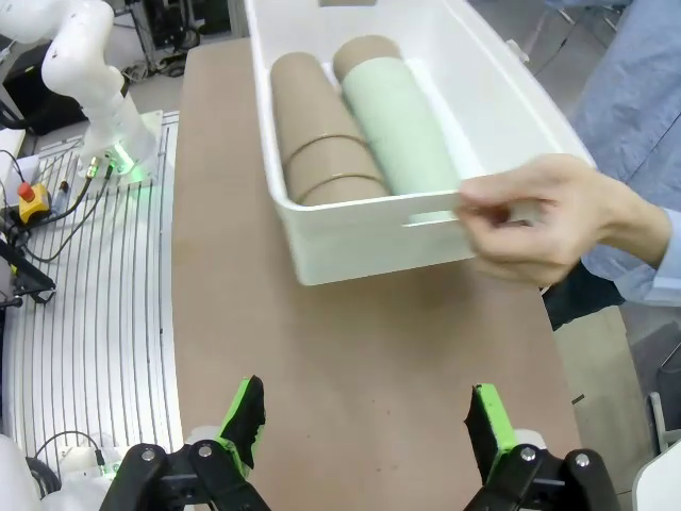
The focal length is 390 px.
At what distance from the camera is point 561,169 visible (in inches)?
7.96

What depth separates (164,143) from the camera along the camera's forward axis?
861 millimetres

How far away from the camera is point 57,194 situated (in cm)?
76.7

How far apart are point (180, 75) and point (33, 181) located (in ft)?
5.21

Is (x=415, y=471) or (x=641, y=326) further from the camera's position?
(x=641, y=326)

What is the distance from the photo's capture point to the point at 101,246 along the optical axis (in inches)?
28.95

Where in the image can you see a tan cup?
(364, 51)

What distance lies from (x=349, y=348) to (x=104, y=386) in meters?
0.49

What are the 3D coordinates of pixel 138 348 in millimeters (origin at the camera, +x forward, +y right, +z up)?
(657, -394, -153)

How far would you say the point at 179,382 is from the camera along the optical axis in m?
0.51

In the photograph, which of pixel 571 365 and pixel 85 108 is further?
pixel 571 365

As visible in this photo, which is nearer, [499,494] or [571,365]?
[499,494]

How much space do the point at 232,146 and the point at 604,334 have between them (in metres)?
1.77

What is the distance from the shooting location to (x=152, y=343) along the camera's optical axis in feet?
2.17

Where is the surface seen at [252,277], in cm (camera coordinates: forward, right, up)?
(58.0, -13.8, -1.2)

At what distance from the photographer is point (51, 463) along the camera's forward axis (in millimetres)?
541

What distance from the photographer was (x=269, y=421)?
495mm

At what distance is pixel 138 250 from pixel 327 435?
1.820 feet
